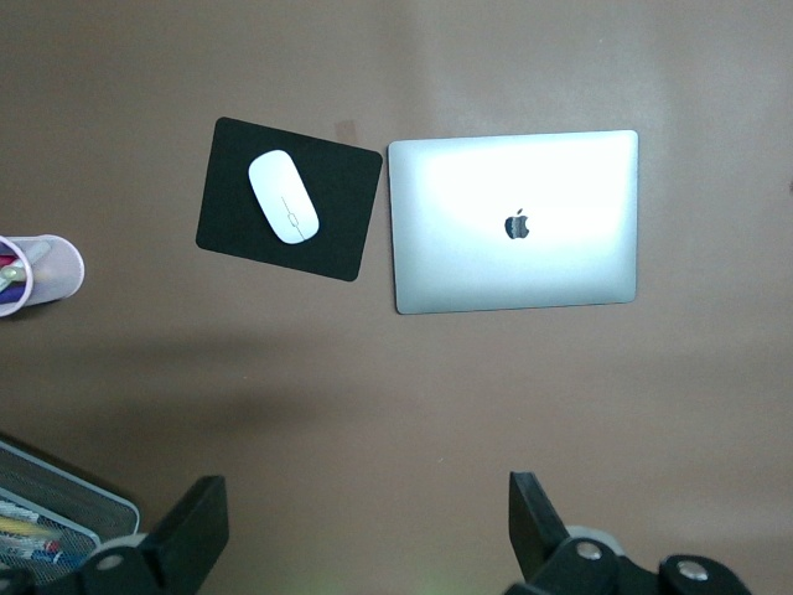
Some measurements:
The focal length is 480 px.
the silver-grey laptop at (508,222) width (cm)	21
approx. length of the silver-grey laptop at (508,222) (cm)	30
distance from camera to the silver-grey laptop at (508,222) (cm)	59
